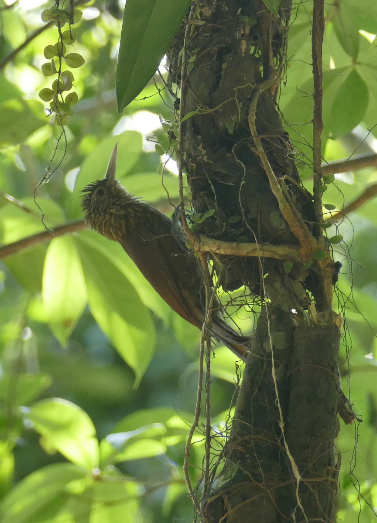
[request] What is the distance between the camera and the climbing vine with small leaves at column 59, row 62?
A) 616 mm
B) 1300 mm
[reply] A
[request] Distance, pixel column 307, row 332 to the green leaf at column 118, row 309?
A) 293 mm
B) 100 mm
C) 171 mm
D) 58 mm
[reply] A
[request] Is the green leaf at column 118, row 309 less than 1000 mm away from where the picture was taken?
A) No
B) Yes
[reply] B
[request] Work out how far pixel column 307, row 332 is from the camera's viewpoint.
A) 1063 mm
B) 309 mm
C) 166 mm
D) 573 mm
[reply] D
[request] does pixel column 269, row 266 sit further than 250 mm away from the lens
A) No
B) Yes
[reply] B
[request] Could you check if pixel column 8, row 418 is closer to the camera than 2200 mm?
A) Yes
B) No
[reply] A
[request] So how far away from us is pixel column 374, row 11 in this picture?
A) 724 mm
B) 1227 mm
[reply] A
